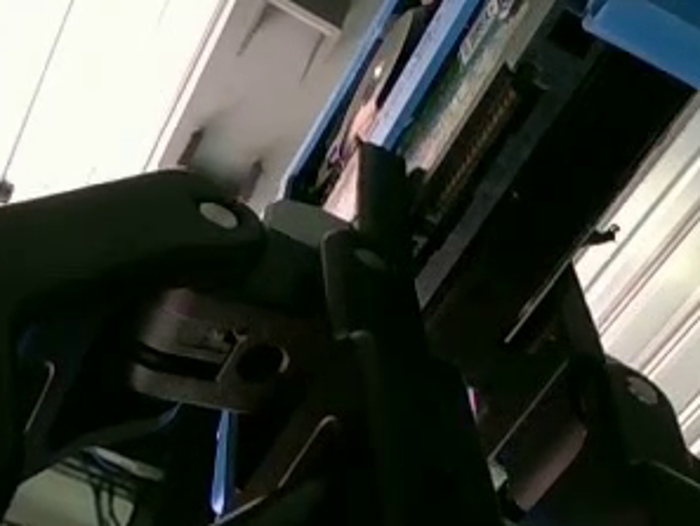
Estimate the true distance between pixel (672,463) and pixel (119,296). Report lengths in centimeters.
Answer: approx. 7 cm
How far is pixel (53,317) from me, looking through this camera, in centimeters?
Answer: approx. 9 cm
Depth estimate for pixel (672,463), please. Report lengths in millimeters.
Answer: approx. 110 mm
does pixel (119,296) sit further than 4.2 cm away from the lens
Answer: yes
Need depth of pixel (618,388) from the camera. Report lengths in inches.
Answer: approx. 5 in
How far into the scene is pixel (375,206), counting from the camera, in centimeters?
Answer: approx. 13 cm
